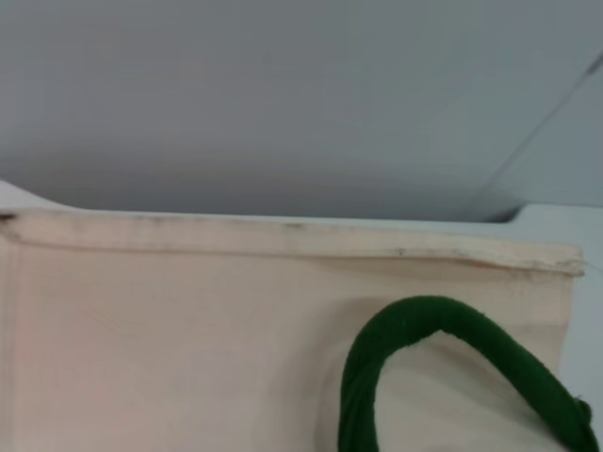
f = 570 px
**Question:** Next: the spot at pixel (x=594, y=201) or the spot at pixel (x=419, y=142), which is closer to the camera?
**Answer:** The spot at pixel (x=419, y=142)

**Question:** Next: the spot at pixel (x=71, y=119) or the spot at pixel (x=361, y=207), which is closer to the camera?
**Answer:** The spot at pixel (x=71, y=119)

**Question:** Is the spot at pixel (x=238, y=108) out past 17 centimeters from the camera?
**Answer:** Yes

**Question:** dist the spot at pixel (x=569, y=95) to the spot at pixel (x=419, y=142) in cm? Round it.
**Answer:** 11 centimeters

**Question:** What's the depth to the spot at pixel (x=569, y=95) in cm? Round it.
**Answer:** 40 centimeters

**Question:** Camera distance of the spot at pixel (x=230, y=130) in cm? Round it.
**Answer:** 42 centimeters

**Question:** What's the as-the-crow-flies distance from the spot at pixel (x=594, y=201) to the spot at pixel (x=71, y=119) in cm? Round it.
**Answer:** 44 centimeters

